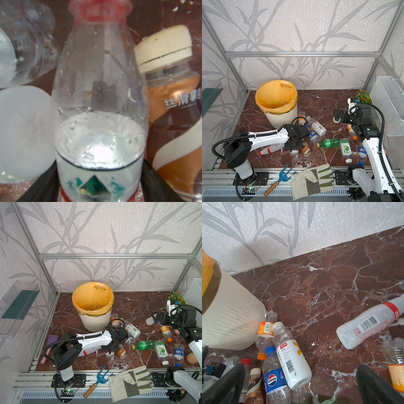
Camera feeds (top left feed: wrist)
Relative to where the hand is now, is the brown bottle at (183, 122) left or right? right
